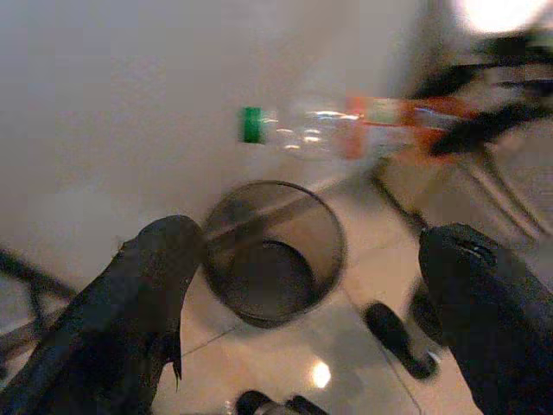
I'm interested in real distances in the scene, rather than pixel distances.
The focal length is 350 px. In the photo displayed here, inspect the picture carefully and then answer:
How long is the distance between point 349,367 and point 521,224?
0.45m

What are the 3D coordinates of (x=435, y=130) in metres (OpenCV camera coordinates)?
(0.119, -0.061, 0.269)

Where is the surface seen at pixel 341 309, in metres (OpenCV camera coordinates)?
(0.144, 0.226, 0.817)

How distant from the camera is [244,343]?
77.1 centimetres

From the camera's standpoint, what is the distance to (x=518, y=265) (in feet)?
0.23

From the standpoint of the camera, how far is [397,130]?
0.27m

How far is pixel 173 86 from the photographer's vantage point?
1.401ft

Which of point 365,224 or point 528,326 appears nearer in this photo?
point 528,326

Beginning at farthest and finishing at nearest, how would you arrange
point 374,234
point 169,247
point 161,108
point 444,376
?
point 374,234
point 444,376
point 161,108
point 169,247

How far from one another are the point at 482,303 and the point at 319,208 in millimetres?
610

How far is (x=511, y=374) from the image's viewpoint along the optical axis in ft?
0.21

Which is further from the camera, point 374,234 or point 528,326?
point 374,234

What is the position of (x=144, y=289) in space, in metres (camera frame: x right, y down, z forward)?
(-0.025, 0.015, 0.066)

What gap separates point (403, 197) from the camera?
916 mm

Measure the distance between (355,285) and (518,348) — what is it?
80.6 centimetres

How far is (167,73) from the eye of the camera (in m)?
0.41

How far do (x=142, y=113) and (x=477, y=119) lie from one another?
365 millimetres

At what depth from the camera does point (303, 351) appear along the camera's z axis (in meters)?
0.78

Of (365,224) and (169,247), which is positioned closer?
(169,247)

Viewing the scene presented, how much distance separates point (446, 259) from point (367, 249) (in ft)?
2.67

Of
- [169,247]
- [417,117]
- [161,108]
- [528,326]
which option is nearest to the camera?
[528,326]

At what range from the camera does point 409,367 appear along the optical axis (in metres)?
0.75

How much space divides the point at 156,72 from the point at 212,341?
567mm
